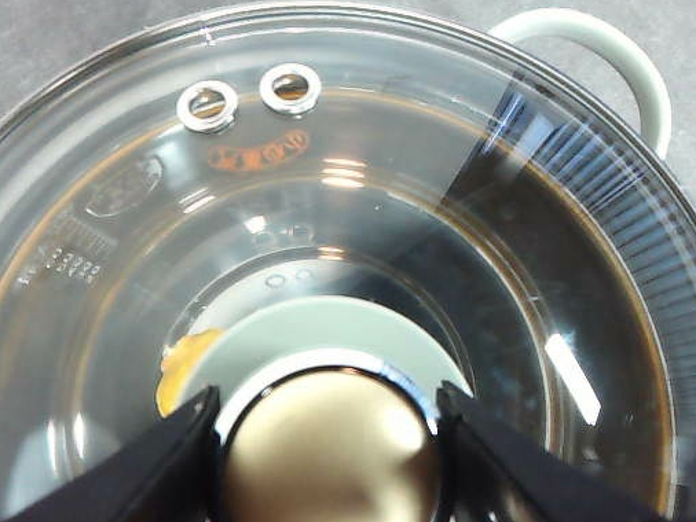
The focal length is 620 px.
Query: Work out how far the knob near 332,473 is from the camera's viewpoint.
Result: 105 mm
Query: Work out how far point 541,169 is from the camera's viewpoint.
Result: 202 mm
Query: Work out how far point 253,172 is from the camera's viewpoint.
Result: 212 mm
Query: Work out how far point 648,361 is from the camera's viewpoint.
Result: 195 mm
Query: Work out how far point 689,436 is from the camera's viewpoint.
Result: 183 mm
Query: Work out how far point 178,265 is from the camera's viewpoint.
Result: 230 mm
